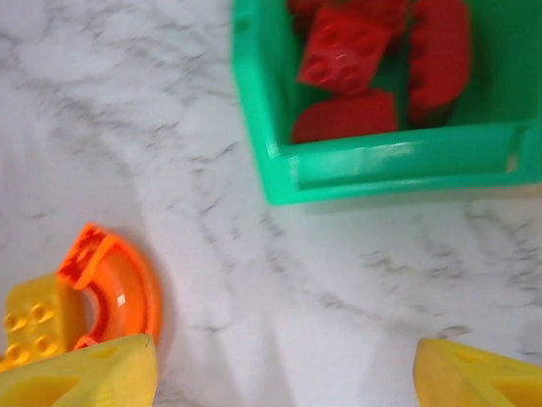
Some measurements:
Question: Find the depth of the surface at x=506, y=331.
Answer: 168 millimeters

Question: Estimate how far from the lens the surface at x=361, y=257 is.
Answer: 189 millimeters

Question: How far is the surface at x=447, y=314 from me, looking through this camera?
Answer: 175 millimeters

